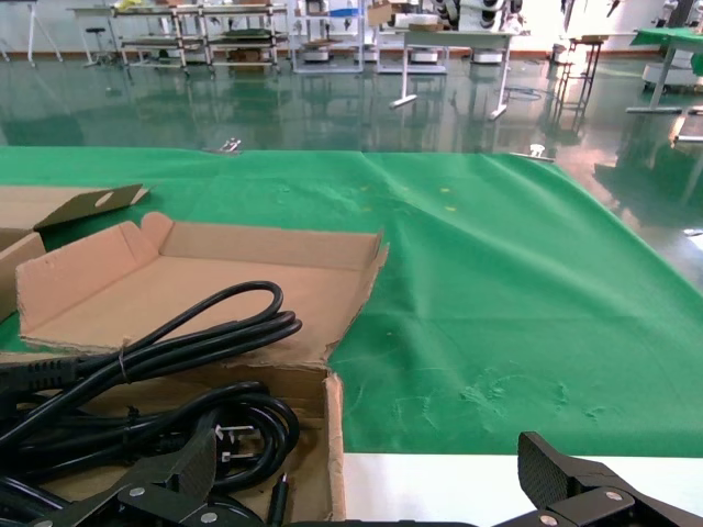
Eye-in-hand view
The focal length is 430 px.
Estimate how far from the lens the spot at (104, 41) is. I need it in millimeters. Approximately 3665 millimeters.
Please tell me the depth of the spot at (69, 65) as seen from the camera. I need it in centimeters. Approximately 385.2 centimeters.
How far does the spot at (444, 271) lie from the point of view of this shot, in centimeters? Approximately 42.3 centimeters.
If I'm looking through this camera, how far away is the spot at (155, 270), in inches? Approximately 16.2 inches.
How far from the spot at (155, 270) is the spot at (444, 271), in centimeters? Approximately 27.9 centimeters.
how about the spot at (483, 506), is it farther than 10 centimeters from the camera Yes.
